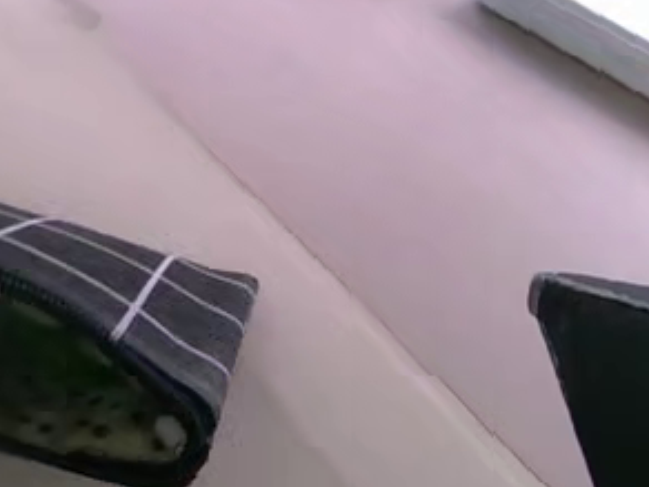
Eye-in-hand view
So how far away from us is the surface at [230, 227] in this picture? Report lengths in mm. Digits only.
303
For this photo, is the surface at [403, 154] or the surface at [387, 339] closer to the camera?
surface at [387, 339]
Depth to the surface at [501, 67], please. Report lengths in mm. Digits only.
438
Range to the surface at [303, 87]? Report lengths in mm. Digits only.
381
Calculate the distance from the surface at [387, 339] to the surface at [303, 87]. Report lengths in mm. Digits only.
142
What distance separates the surface at [563, 76] from the camera? Report lengths in mm. Digits only.
446
Tell me the distance from the camera to the surface at [101, 172]. Report lengths in mm. Digits only.
309
